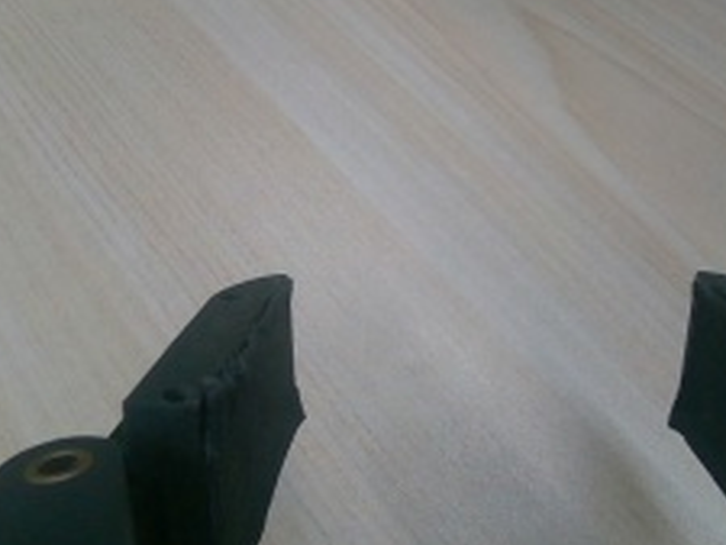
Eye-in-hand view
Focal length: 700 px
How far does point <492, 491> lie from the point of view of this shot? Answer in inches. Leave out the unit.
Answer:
4.8
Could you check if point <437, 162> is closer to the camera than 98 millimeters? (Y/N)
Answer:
N
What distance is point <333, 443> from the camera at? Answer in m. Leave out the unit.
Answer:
0.129
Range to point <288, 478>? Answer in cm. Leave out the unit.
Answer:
12.7
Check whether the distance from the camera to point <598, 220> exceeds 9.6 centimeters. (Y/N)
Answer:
Y
